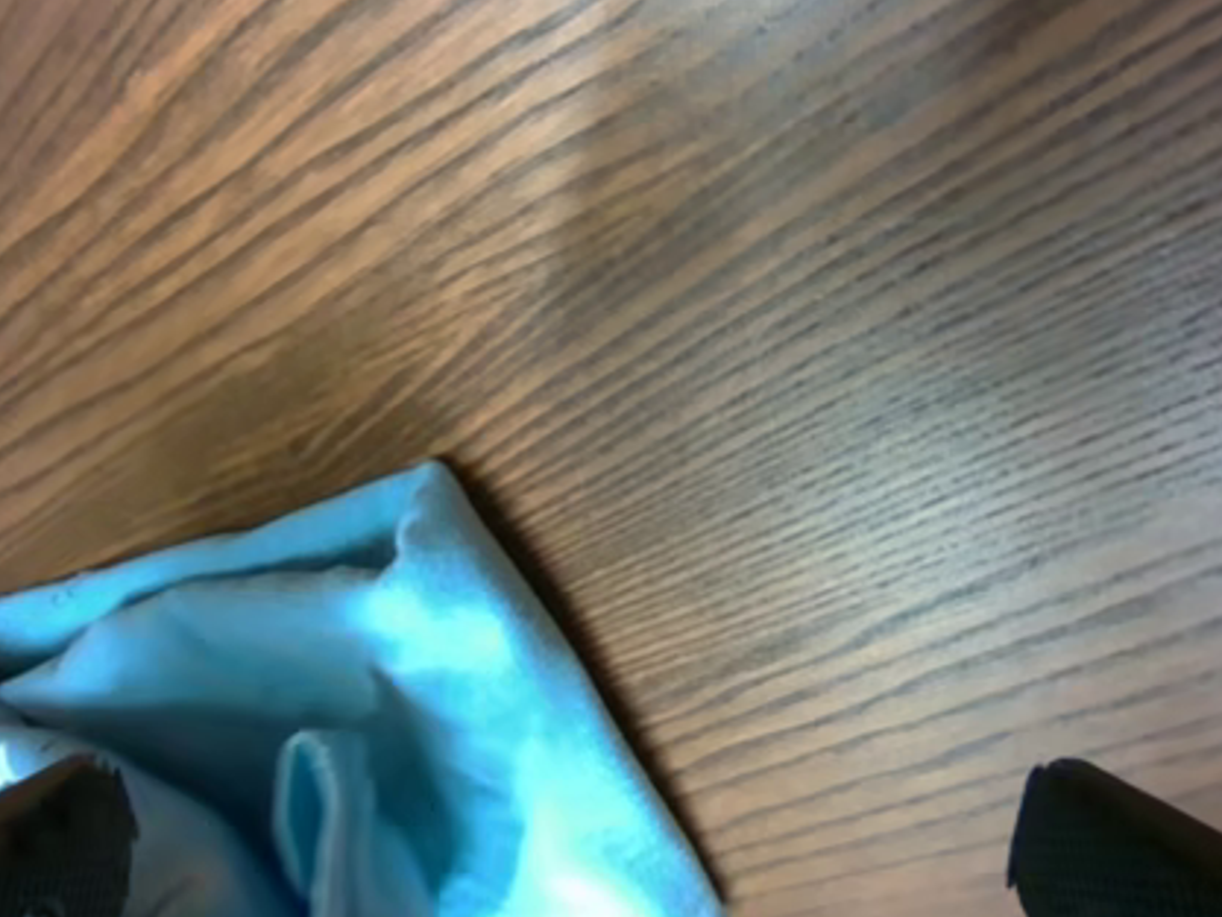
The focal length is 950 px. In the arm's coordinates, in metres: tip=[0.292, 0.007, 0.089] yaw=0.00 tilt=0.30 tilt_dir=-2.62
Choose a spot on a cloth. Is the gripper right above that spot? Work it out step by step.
Cloth: at (408, 830)
Spot straight below the gripper: (712, 371)
Offset right in the image: about -0.060 m
Offset up in the image: about -0.120 m
Image right, in the arm's axes = (cos(yaw), sin(yaw)) = (cos(0.00), sin(0.00)) = (1.000, 0.000)
Image up, in the arm's axes = (-sin(yaw), cos(yaw)) = (0.000, 1.000)
Move = offset right * image right + offset up * image up = -0.060 * (1.000, 0.000) + (-0.120) * (0.000, 1.000) = (-0.060, -0.120) m
Goal = tip + move = (0.292, 0.007) + (-0.060, -0.120) = (0.232, -0.113) m
Distance to move = sqrt((-0.060)^2 + (-0.120)^2) = 0.134 m
Lined up (within 0.02 m)? 0.134 >= 0.02, so no
